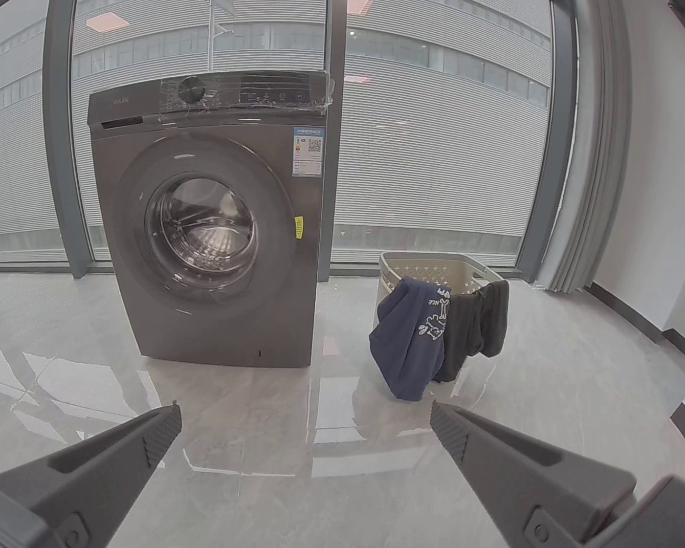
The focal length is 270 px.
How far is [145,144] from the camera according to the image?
472 mm

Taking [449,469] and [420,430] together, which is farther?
[420,430]

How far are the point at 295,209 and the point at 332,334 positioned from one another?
0.58 m

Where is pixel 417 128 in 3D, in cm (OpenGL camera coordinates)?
(41.9, 77.6, -132.2)

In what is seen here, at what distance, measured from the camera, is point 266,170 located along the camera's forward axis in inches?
21.98

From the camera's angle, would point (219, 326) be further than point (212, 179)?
Yes

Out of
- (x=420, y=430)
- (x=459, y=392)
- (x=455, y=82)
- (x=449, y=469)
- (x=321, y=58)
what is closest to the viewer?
(x=449, y=469)

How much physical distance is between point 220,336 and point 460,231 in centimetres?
151.8

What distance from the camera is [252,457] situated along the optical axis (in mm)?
546

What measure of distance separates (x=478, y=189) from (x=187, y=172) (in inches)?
62.87

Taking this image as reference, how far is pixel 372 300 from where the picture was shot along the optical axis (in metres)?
1.32

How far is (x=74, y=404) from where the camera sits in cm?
50.1

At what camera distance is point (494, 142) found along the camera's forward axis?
143.1 cm

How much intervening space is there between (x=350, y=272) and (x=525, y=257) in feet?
4.31

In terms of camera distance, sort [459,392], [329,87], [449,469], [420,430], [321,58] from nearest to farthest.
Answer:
[329,87]
[449,469]
[420,430]
[459,392]
[321,58]

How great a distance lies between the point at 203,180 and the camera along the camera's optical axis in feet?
1.84

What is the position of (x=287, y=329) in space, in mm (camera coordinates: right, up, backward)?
(-157, -163, -756)

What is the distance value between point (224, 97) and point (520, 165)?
1.79m

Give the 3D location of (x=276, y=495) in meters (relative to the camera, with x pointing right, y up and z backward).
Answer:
(-0.129, -0.495, -0.472)

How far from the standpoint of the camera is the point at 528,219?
1.71 meters

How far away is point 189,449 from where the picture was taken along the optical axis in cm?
51.9

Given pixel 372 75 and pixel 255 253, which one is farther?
pixel 372 75

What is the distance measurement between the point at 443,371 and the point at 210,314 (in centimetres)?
73.0
